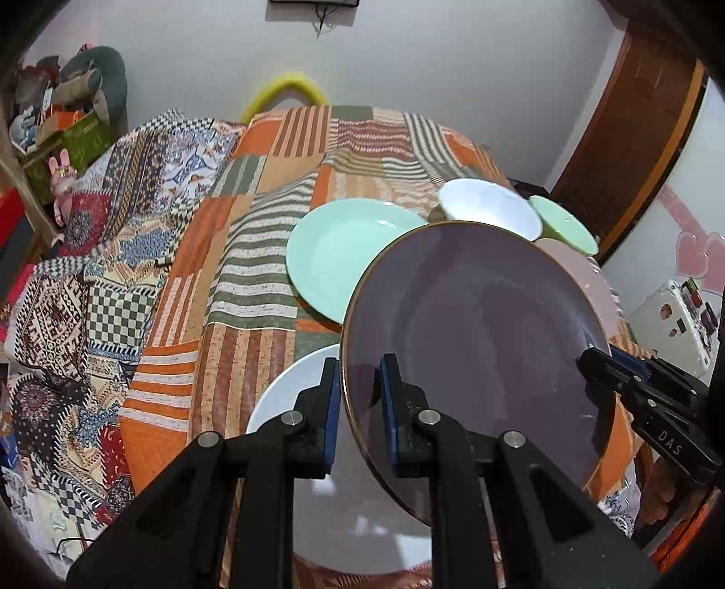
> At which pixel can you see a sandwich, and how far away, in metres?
I don't see the sandwich anywhere in the frame.
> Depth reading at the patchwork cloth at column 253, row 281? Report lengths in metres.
0.269 m
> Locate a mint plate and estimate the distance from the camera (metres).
column 335, row 254, 0.298 m
